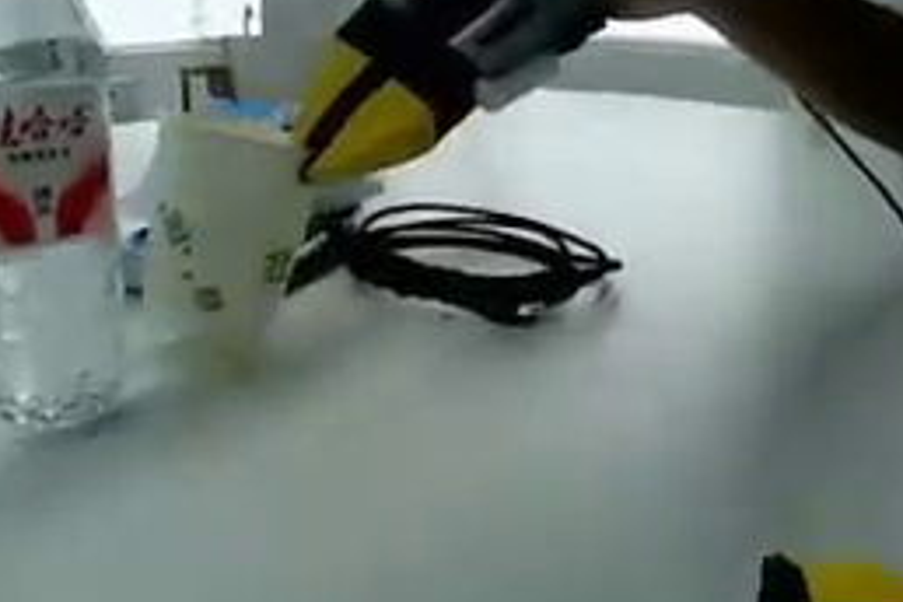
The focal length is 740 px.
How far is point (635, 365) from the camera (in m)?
0.27
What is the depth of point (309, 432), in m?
0.23
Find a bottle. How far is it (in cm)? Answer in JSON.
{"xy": [15, 57], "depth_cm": 19.1}
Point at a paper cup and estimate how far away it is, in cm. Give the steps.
Location: (225, 173)
Edges: (152, 231), (295, 246)
Size in the image = √((295 - 152)² + (246 - 231)²) = 144 px
Actual size ≈ 5.2 cm
Depth = focal length × actual size / size in the image = 740 × 5.2 / 144 = 26.7 cm
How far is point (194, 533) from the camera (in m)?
0.18
